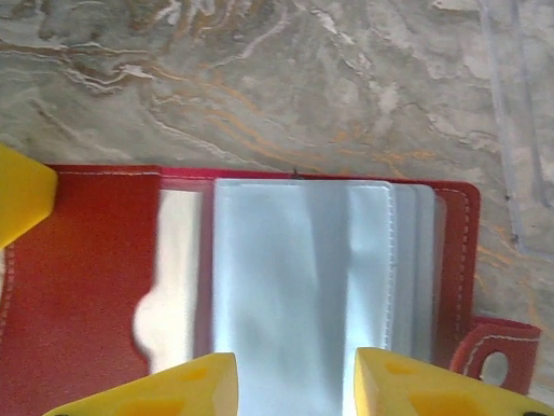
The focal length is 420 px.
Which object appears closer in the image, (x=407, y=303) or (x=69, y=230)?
(x=407, y=303)

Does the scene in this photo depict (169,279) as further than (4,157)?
Yes

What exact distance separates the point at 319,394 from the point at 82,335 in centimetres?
8.2

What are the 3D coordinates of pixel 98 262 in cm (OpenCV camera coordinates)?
(-5.9, 1.8, 14.2)

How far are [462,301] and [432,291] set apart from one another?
1.2 centimetres

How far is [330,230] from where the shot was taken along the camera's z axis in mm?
118

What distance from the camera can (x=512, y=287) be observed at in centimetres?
13.1

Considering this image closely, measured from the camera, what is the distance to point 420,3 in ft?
0.434

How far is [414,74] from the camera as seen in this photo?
0.437 feet

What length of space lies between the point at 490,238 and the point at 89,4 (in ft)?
0.510

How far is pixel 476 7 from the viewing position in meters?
0.130

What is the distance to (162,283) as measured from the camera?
0.138 m

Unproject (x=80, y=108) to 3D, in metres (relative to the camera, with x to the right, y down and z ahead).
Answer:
(-0.068, -0.035, 0.148)

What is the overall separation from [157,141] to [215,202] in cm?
3.5

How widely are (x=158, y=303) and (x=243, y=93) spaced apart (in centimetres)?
7.4

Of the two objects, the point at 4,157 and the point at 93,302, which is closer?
the point at 4,157

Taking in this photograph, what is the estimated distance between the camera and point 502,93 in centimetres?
13.0

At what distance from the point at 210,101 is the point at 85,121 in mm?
45

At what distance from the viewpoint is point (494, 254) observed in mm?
132

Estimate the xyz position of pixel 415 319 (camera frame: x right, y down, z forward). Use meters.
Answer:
(0.041, 0.033, 0.124)

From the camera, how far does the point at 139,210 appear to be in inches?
5.54
